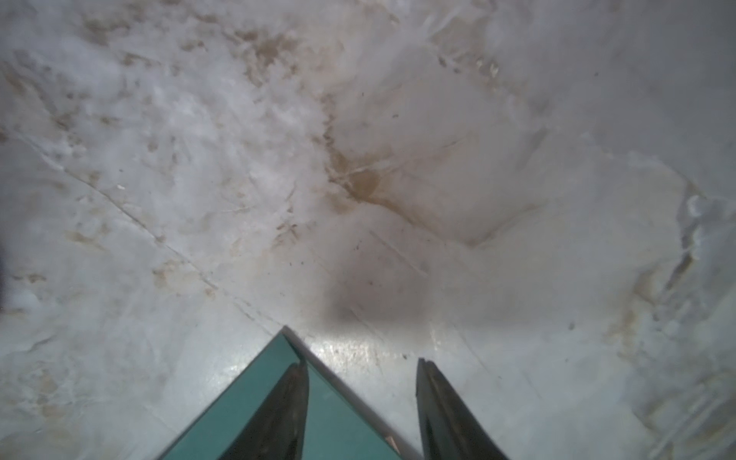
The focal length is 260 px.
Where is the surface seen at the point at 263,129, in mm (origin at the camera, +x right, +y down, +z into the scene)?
(-40, -37, 105)

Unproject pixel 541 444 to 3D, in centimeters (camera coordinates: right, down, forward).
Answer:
(8.3, 9.4, 12.0)

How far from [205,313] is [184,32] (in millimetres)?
109

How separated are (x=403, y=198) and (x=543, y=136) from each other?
59 mm

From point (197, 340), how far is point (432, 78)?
14.7 centimetres

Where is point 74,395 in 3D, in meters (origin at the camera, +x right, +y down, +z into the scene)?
(-0.141, 0.077, 0.127)

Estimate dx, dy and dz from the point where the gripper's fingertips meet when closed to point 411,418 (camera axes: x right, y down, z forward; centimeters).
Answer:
(2.2, 3.2, 2.5)

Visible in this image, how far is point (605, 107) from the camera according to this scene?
98mm

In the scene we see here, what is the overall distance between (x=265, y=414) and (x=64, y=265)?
4.84 inches

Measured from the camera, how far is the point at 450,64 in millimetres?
98

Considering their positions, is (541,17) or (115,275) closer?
(541,17)

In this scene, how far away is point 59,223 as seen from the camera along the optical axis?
11.4 centimetres

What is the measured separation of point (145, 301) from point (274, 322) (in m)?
0.060

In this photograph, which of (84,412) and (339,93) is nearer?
(339,93)

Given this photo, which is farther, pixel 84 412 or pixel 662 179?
pixel 84 412

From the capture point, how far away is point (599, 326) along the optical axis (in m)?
0.110

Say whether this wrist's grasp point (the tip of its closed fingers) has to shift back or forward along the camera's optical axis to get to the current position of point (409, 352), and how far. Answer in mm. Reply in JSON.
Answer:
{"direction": "forward", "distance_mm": 20}

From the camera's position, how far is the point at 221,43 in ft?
0.331

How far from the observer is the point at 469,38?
0.318 ft

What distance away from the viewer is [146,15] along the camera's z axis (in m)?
0.101

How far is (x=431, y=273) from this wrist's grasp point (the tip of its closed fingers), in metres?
0.046

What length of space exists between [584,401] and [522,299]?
54mm

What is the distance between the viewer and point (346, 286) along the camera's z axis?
0.369ft

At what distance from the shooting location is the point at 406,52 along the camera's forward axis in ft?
0.323

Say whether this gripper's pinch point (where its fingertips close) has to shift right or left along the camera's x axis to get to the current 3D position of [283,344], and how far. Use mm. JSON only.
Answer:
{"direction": "left", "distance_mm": 36}
